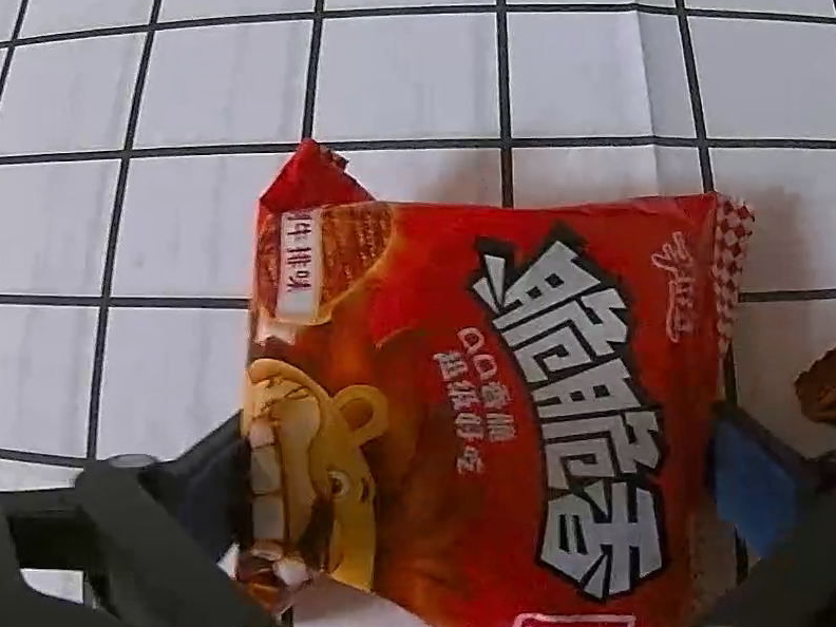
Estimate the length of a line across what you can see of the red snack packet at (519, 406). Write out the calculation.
Physical size ≈ 7.8 cm
Edges: (247, 371), (709, 431)
Size in pixels = √((709 - 247)² + (431 - 371)²) = 466 px
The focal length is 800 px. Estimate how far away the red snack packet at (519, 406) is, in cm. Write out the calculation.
Distance = focal length × physical size / size in pixels = 800 × 7.8 / 466 = 13.4 cm
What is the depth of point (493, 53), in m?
0.192
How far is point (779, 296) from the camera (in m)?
0.170
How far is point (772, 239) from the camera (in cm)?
17.5
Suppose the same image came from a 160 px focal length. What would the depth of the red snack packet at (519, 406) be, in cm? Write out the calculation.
Distance = focal length × physical size / size in pixels = 160 × 7.8 / 466 = 2.7 cm
